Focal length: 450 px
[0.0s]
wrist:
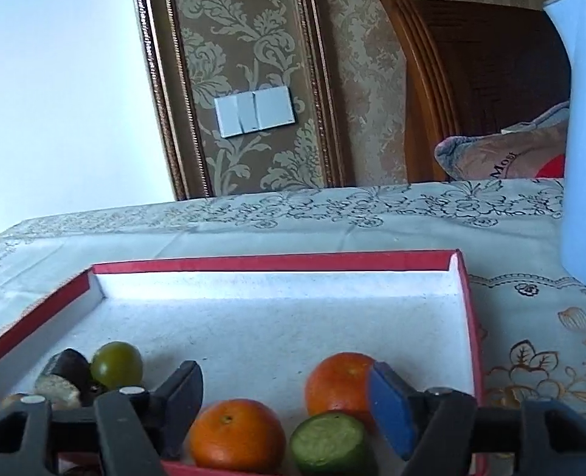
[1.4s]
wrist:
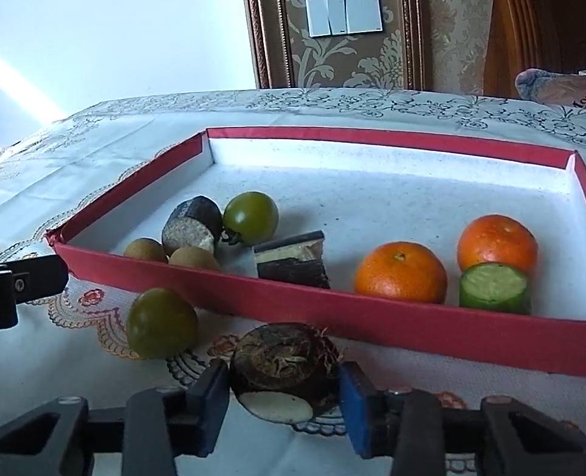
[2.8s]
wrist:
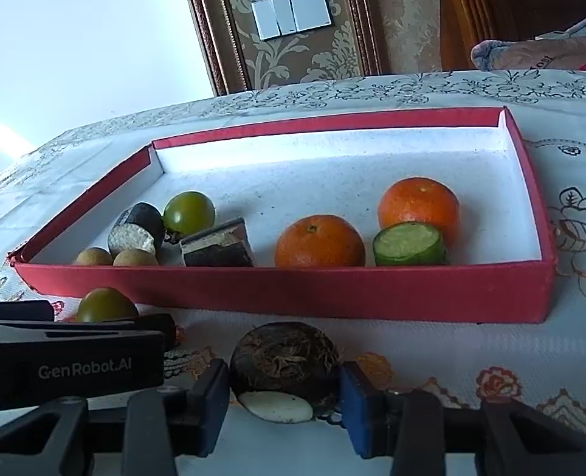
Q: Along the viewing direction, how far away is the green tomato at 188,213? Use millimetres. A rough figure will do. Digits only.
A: 280
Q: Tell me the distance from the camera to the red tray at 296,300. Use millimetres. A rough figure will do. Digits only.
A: 201
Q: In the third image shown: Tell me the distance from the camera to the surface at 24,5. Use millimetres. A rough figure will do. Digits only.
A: 765
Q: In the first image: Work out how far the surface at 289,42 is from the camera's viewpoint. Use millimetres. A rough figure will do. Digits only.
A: 976
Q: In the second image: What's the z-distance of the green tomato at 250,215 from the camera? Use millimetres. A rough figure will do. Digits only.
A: 267
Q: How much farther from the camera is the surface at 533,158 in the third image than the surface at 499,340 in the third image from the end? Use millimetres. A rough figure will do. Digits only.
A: 46
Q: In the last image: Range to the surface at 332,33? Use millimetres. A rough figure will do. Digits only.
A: 985
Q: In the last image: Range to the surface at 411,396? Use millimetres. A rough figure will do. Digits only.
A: 90
